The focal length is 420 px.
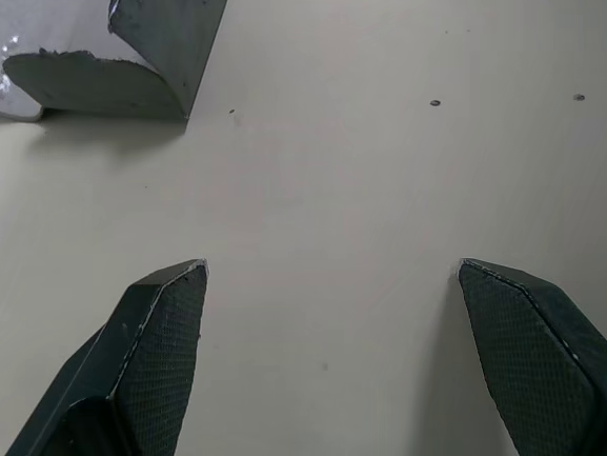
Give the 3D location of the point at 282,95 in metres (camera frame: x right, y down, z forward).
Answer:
(-0.007, -0.043, 0.136)

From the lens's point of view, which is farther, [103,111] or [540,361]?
[103,111]

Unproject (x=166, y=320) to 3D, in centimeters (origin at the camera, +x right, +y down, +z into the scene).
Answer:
(-2.5, 1.7, 7.5)

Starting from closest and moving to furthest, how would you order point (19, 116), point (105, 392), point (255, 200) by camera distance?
point (105, 392), point (255, 200), point (19, 116)

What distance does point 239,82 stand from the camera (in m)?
0.142

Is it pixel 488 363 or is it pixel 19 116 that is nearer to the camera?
pixel 488 363

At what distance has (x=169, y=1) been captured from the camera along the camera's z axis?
125 millimetres

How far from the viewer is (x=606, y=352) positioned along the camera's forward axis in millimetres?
62

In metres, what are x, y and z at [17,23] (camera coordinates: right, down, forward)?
(-0.123, -0.088, 0.176)

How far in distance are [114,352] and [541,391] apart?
0.069 metres

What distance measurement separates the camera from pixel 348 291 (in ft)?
0.354

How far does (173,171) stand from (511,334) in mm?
108

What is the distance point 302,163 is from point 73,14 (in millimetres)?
126

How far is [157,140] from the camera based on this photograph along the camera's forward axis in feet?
0.467

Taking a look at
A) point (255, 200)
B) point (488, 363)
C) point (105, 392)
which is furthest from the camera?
point (255, 200)

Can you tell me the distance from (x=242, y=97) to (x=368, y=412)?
10.4cm

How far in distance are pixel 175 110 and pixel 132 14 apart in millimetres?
33

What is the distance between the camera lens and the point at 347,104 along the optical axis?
5.08 inches

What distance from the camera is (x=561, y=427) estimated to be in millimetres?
64

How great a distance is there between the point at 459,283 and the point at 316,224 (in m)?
0.040

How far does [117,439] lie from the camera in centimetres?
5.9

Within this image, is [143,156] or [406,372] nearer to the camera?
[406,372]

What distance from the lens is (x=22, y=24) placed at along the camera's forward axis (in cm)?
17.5
